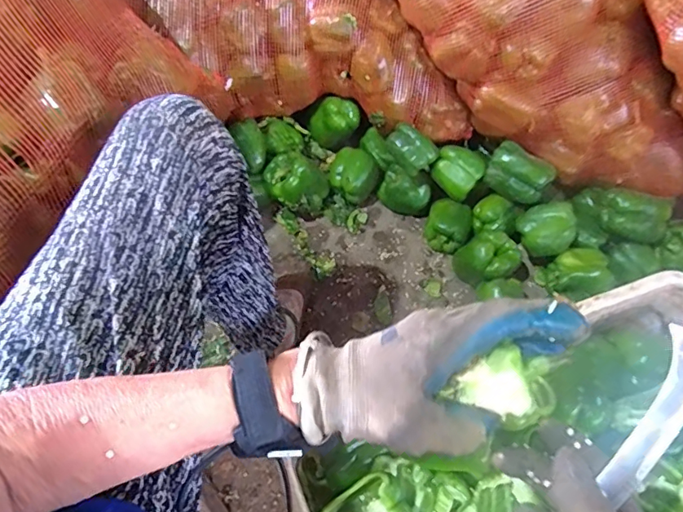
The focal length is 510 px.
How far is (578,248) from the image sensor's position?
85.8cm

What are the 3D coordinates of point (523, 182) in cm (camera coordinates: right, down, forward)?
(29.9, -12.1, 83.6)

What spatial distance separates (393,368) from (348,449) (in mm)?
294

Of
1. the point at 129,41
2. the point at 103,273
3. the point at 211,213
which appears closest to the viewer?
the point at 103,273

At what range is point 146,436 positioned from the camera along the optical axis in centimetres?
29.5

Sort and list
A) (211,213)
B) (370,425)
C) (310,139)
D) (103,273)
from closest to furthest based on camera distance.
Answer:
(370,425) → (103,273) → (211,213) → (310,139)

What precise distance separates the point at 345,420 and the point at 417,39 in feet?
2.372

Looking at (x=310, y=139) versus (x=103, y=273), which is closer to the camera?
(x=103, y=273)

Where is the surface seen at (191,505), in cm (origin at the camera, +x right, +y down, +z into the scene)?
(-11.4, 18.9, 38.6)

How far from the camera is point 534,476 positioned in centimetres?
31.7

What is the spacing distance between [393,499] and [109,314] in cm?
32.7

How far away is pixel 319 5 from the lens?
0.821 metres

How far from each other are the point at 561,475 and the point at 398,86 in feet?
2.353

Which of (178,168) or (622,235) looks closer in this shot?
(178,168)

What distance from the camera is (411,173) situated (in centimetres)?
88.0

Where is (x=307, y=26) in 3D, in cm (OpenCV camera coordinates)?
(-5.6, -38.0, 84.3)

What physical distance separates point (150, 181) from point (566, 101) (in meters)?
0.634

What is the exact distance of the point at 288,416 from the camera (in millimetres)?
295

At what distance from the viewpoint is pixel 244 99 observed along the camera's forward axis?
915mm

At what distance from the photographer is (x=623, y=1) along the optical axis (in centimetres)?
69.3

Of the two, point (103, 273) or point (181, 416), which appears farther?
point (103, 273)

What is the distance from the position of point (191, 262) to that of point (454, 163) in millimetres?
566

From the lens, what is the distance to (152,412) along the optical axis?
29.7cm
